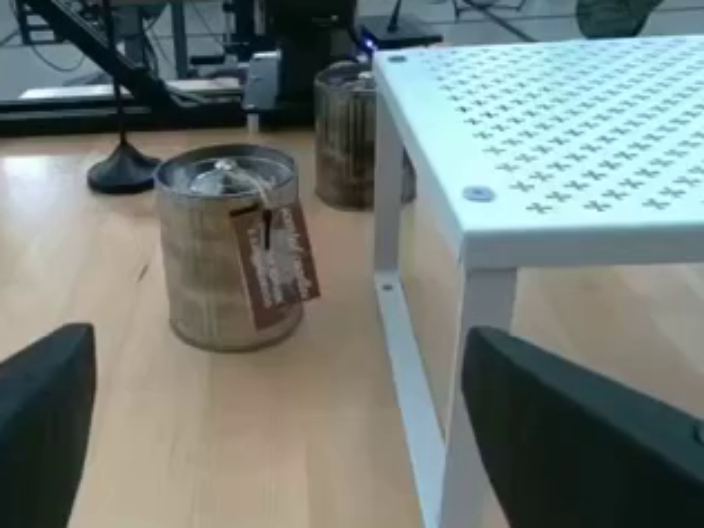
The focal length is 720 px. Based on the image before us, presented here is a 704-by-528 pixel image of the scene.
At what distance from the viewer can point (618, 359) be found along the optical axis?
386 millimetres

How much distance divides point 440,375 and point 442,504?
0.377ft

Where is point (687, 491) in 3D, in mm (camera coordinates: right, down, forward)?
(29, 20, 70)

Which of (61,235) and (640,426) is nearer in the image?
(640,426)

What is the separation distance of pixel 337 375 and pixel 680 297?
20.2 cm

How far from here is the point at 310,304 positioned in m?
0.428

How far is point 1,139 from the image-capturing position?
0.683m

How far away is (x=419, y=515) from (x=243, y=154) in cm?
20.4

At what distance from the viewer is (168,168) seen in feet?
1.237

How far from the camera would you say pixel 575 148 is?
265 mm

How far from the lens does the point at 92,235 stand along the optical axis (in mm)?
500

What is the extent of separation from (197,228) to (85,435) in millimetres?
259

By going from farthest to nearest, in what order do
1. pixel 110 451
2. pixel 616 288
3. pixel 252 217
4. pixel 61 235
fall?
pixel 61 235, pixel 616 288, pixel 252 217, pixel 110 451

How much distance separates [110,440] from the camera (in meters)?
0.320

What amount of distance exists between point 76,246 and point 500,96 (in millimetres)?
308

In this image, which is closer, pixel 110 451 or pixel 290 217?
pixel 110 451

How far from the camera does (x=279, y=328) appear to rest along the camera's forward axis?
1.262 feet

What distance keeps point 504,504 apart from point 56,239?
1.498 ft

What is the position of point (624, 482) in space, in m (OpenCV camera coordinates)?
(0.026, 0.021, 0.077)

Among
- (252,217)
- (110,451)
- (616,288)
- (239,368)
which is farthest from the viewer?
(616,288)

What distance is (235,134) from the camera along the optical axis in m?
0.683

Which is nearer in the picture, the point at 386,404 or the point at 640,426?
the point at 640,426

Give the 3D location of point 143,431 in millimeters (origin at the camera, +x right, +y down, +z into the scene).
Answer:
(-97, 78, 327)
